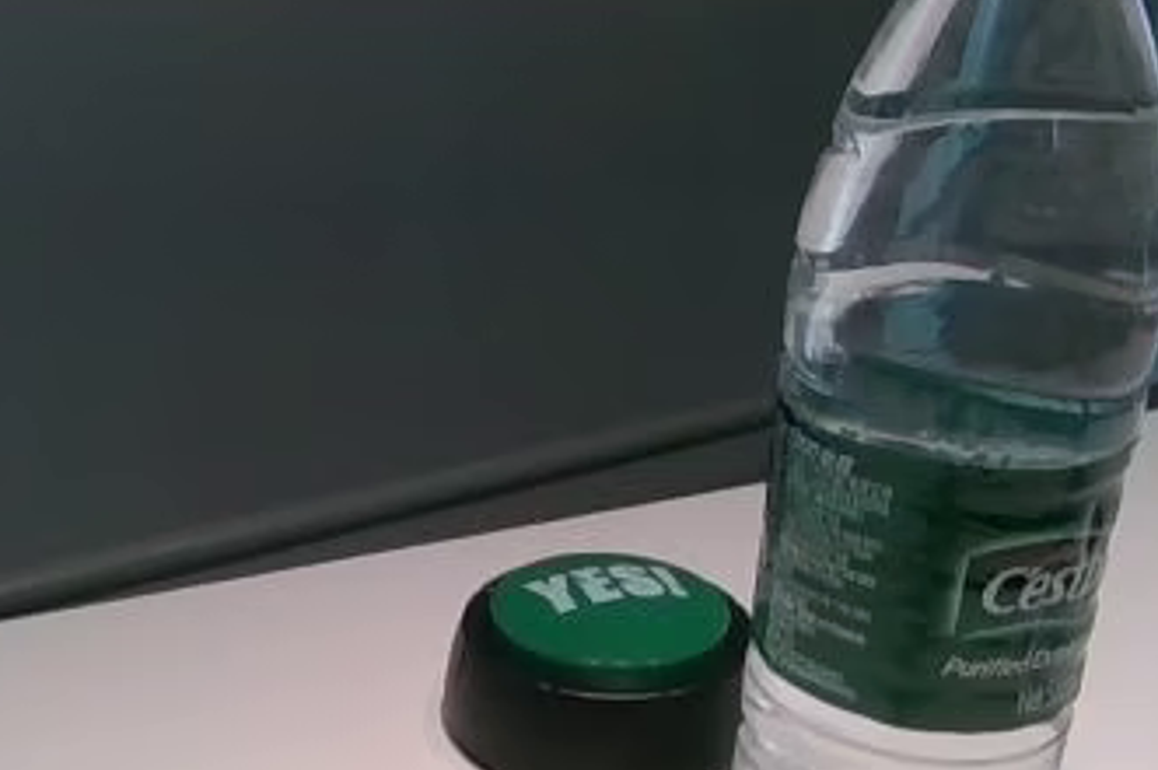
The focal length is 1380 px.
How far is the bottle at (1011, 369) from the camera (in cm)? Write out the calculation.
True size ≈ 5.9 cm
Opposite edges: (786, 339), (1147, 388)
Apparent size = √((1147 - 786)² + (388 - 339)²) = 364 px
Distance = focal length × true size / apparent size = 1380 × 5.9 / 364 = 22.4 cm
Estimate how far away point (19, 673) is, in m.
0.401
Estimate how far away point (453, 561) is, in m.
0.464
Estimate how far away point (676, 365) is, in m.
1.115
